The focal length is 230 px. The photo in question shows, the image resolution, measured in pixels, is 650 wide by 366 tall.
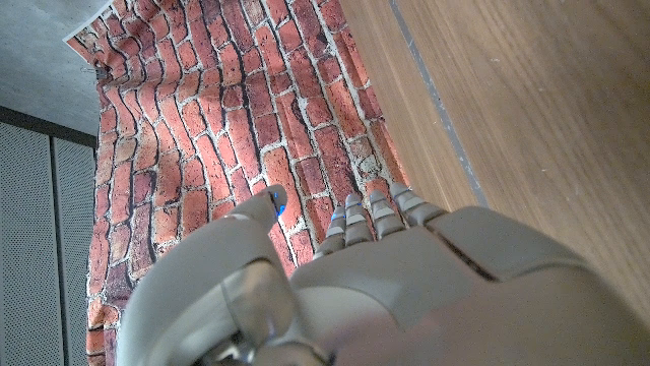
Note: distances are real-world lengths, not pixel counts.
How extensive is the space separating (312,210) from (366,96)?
0.315 meters

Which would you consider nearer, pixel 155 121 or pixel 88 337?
pixel 88 337

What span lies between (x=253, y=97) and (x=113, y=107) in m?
0.554

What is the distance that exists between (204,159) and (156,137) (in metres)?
0.211

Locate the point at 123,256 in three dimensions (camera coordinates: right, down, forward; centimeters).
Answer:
(-48.8, 15.4, 56.1)

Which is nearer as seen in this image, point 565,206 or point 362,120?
point 565,206

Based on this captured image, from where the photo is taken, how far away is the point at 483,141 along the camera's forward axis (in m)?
0.217

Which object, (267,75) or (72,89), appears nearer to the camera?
(267,75)

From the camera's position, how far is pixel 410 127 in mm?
398

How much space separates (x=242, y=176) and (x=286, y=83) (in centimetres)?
26.7

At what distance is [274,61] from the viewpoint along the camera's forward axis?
0.693m

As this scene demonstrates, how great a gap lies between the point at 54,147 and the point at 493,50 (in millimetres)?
1817

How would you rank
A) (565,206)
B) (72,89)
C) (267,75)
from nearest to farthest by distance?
1. (565,206)
2. (267,75)
3. (72,89)

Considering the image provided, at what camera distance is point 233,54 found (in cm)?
74.4

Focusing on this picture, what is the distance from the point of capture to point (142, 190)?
627 mm

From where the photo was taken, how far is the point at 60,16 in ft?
2.747

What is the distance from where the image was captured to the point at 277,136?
0.565 meters

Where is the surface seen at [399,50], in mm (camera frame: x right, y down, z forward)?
(120, -192, 340)

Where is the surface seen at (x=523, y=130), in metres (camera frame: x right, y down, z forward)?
(0.152, -0.040, 0.169)

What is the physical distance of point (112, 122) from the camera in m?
0.770

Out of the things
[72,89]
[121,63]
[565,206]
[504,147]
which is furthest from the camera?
[72,89]

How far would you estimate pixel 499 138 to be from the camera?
0.196 meters

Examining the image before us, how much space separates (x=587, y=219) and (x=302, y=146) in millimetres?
474
